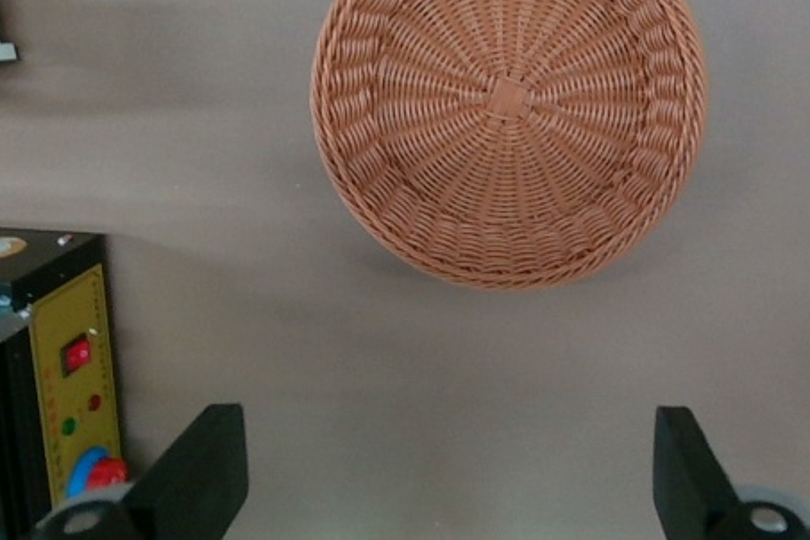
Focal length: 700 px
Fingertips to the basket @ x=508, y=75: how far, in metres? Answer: Approximately 0.414 m.
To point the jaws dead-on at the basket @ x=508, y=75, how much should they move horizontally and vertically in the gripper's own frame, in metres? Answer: Right by 0.015 m, up by 0.080 m.
